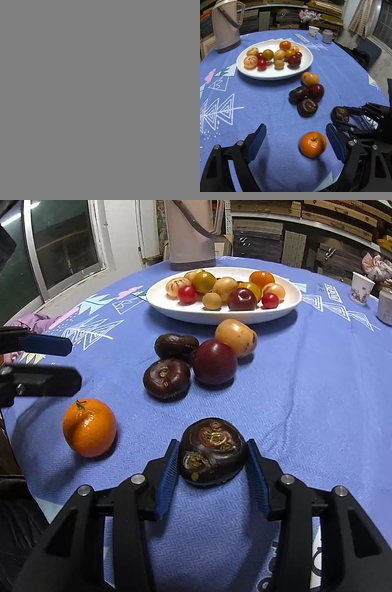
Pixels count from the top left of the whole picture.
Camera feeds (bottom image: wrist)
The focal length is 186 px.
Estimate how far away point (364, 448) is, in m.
0.12
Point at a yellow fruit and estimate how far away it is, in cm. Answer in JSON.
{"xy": [236, 337], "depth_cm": 16.3}
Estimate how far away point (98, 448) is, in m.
0.11
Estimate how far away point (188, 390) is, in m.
0.17
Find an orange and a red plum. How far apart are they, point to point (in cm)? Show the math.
Orange: at (89, 428), depth ≈ 10.7 cm
Red plum: at (214, 361), depth ≈ 14.7 cm
Gap in the image plane ≈ 10.0 cm
Depth gap = 14.7 - 10.7 = 4.0 cm
Total distance = sqrt(gap in the image plane^2 + depth gap^2) = sqrt(10.0^2 + 4.0^2) = 10.8 cm
